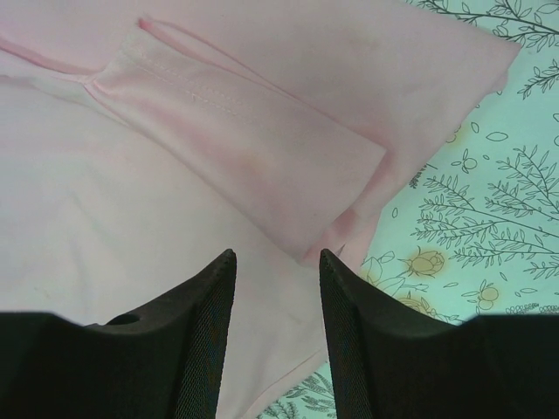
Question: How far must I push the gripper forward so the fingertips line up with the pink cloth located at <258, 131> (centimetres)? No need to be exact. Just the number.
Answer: 8

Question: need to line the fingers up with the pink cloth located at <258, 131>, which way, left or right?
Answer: left

